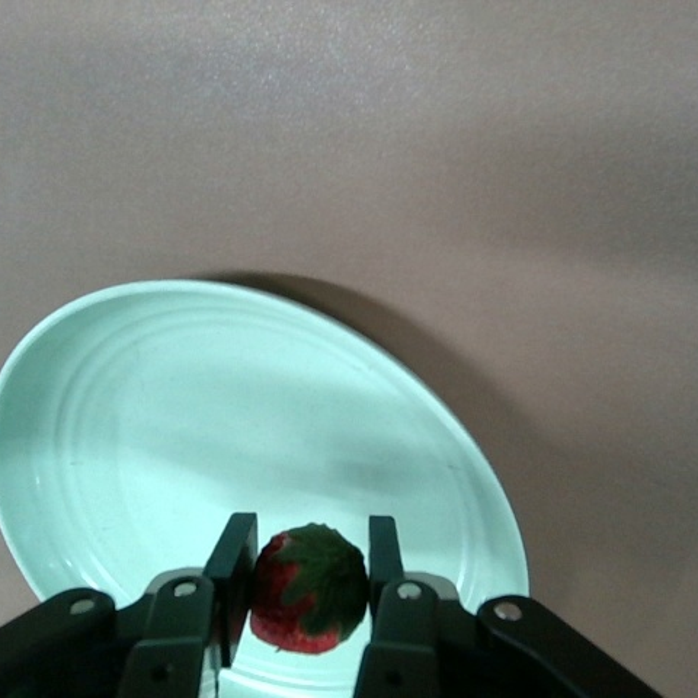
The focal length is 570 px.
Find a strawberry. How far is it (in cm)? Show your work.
Position in the image: (306, 589)
Opposite edges: (309, 524), (309, 653)
Apparent span = 653 - 524 = 129 px
Real span ~ 3.1 cm
Depth = focal length * real span / apparent span = 570 * 3.1 / 129 = 13.7 cm
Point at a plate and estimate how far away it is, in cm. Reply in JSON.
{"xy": [140, 438], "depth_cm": 21.4}
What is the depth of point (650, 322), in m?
0.15
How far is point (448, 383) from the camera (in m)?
0.17
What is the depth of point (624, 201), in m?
0.14
